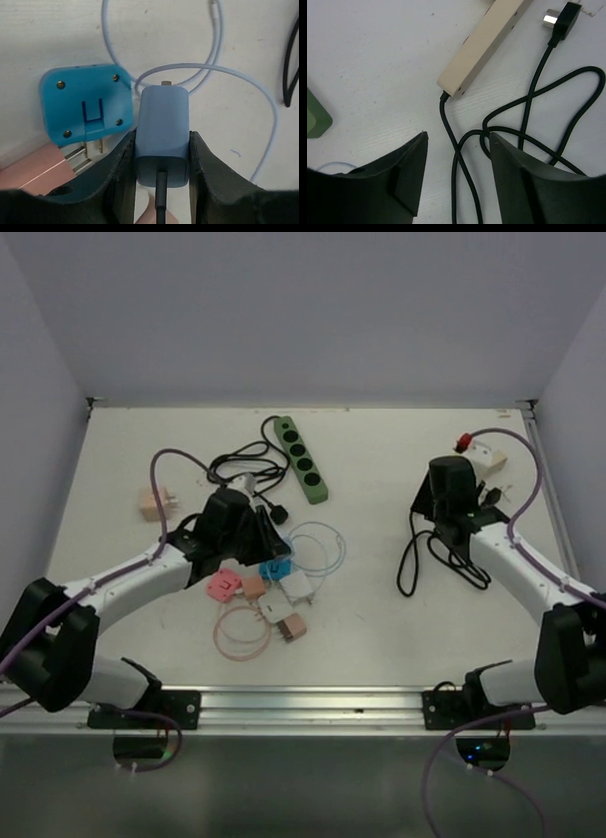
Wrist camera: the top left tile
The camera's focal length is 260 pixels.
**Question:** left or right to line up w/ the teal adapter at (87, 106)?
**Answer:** The answer is left.

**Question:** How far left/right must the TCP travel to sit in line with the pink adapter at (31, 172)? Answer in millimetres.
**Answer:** Roughly 88 millimetres to the left for the pink adapter at (31, 172).

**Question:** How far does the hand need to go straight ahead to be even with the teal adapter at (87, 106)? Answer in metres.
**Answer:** Estimated 0.035 metres.

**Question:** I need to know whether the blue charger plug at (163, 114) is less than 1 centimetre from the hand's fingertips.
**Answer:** nope

